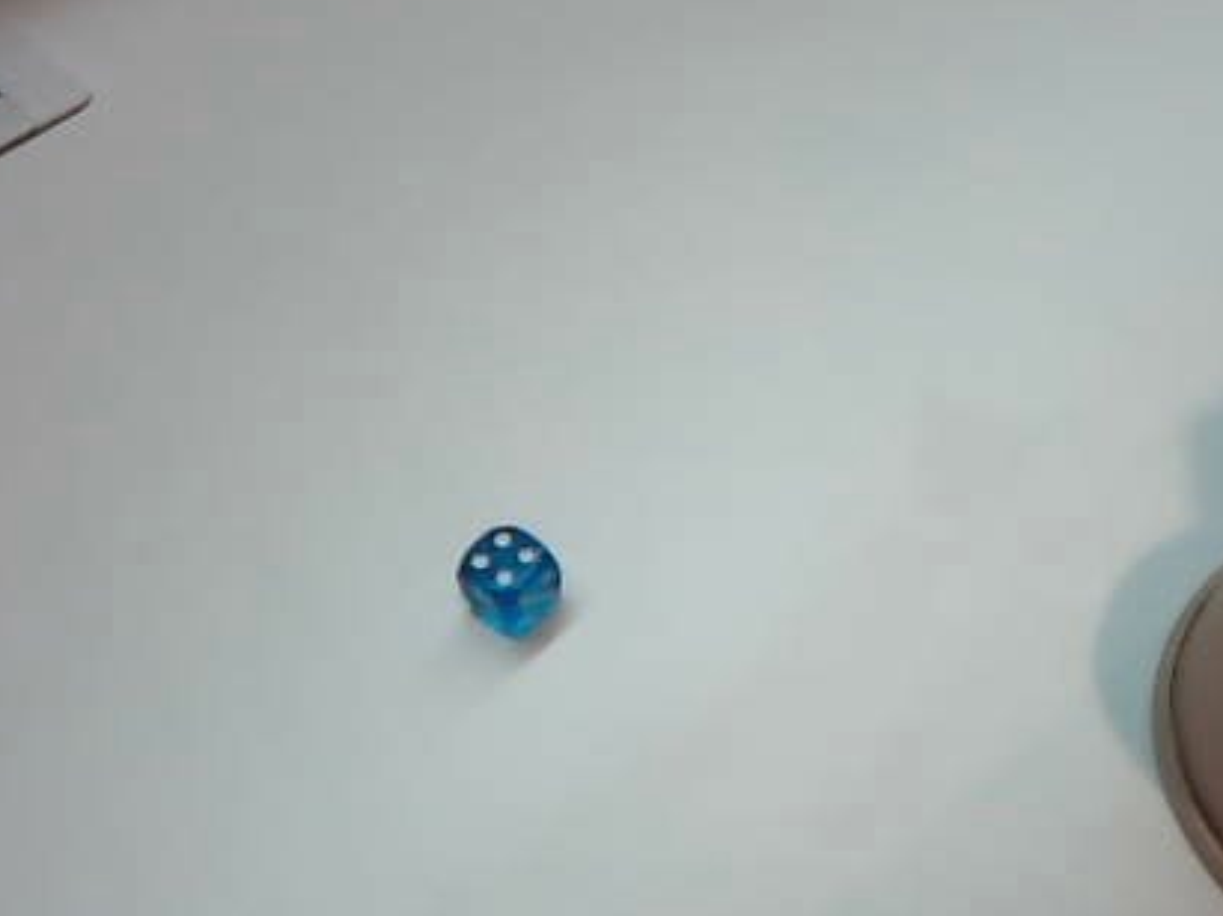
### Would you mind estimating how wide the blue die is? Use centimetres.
Approx. 1.5 centimeters

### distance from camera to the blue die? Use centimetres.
Approx. 19.9 centimeters

